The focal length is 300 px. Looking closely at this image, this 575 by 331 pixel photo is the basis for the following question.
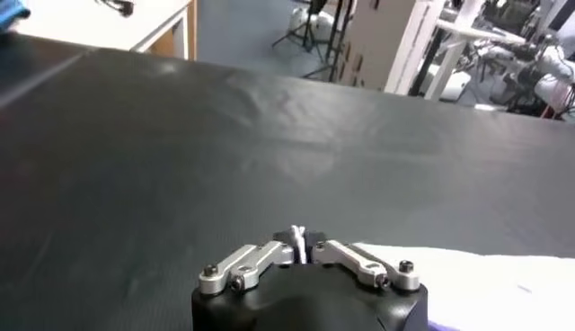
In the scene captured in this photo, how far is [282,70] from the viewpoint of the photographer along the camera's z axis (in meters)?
2.659

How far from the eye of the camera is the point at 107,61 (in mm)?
429

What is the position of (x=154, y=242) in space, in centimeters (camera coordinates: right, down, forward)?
(-9.9, 5.6, 21.9)

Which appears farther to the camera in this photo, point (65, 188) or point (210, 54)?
point (210, 54)

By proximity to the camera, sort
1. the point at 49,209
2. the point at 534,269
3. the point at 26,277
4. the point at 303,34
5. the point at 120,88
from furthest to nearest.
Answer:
the point at 303,34 → the point at 120,88 → the point at 534,269 → the point at 49,209 → the point at 26,277

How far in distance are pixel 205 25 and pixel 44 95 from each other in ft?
11.095

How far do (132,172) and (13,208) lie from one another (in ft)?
0.279

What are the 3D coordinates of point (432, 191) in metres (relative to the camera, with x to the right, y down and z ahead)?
(0.160, 0.027, 0.326)

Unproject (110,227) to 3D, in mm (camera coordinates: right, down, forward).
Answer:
(-135, 46, 222)

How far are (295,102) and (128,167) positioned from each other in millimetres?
241

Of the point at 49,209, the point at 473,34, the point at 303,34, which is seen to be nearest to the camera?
the point at 49,209

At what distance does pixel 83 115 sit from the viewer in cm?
32.3

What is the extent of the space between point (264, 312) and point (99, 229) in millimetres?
156

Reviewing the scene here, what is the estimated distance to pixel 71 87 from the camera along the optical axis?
36.1cm

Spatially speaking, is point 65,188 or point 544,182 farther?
point 544,182

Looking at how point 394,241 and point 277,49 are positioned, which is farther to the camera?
point 277,49

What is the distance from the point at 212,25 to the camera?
334.4 cm

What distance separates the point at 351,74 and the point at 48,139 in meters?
1.581

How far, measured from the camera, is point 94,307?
0.178 metres

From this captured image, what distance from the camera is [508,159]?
0.410 m

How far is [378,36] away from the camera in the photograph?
1.336 m

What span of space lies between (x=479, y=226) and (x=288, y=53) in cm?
300.1

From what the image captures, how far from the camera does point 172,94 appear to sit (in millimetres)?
389
